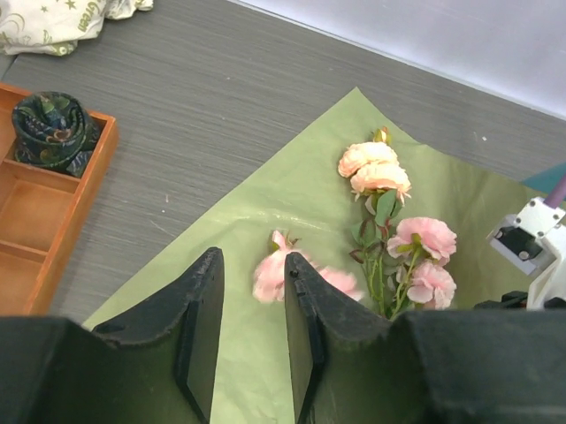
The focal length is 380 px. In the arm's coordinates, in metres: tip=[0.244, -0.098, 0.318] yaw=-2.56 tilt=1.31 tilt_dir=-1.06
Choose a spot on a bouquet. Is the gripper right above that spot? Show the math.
Bouquet: at (402, 252)
Where the gripper would land: (184, 341)
Gap right in the image: about 0.250 m
Gap up in the image: about 0.105 m
Image right, in the arm's axes = (cos(yaw), sin(yaw)) = (cos(-2.56), sin(-2.56)) = (-0.836, -0.549)
Image up, in the arm's axes = (-sin(yaw), cos(yaw)) = (0.549, -0.836)
Move = gap right * image right + gap up * image up = 0.250 * (-0.836, -0.549) + 0.105 * (0.549, -0.836) = (-0.151, -0.225) m
Target = tip + move = (0.244, -0.098) + (-0.151, -0.225) = (0.093, -0.323) m
Distance to move = sqrt((-0.151)^2 + (-0.225)^2) = 0.271 m
Lined up (within 0.02 m)? 0.271 >= 0.02, so no
